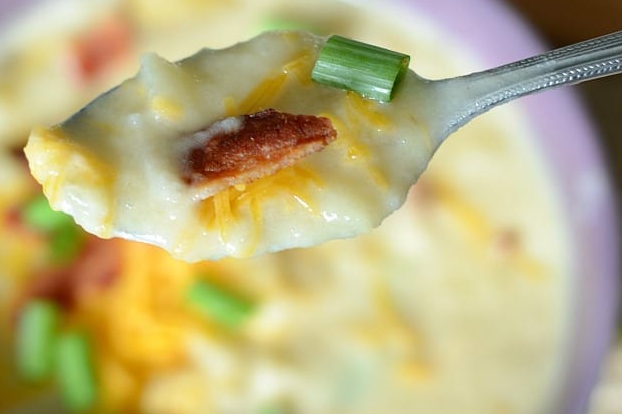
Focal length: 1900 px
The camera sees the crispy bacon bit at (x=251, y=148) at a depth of 0.278 metres.
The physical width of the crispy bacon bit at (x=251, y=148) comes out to 0.009 metres.
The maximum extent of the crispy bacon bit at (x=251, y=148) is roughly 0.023 metres.
